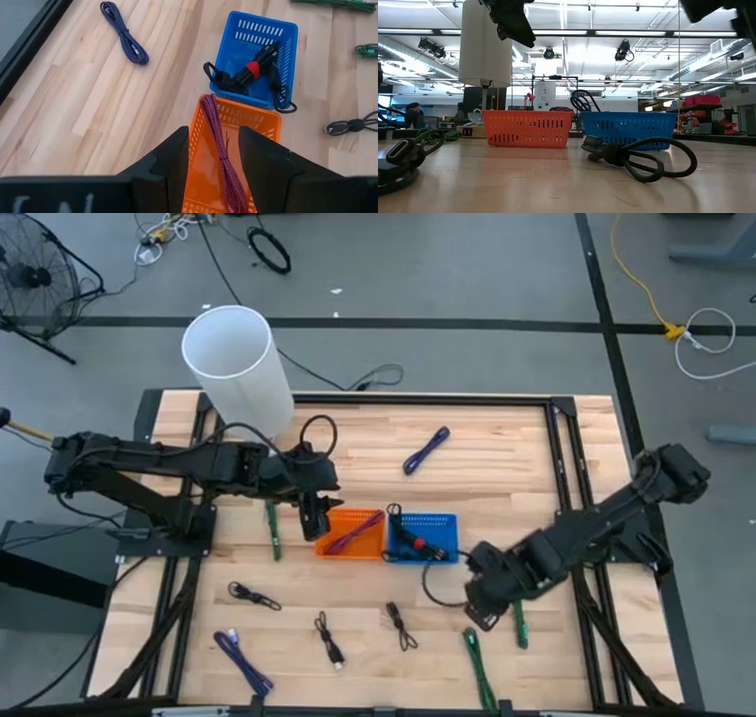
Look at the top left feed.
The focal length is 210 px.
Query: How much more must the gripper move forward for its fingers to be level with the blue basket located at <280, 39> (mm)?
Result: 275 millimetres
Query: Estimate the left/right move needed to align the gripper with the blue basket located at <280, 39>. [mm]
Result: 136 millimetres right
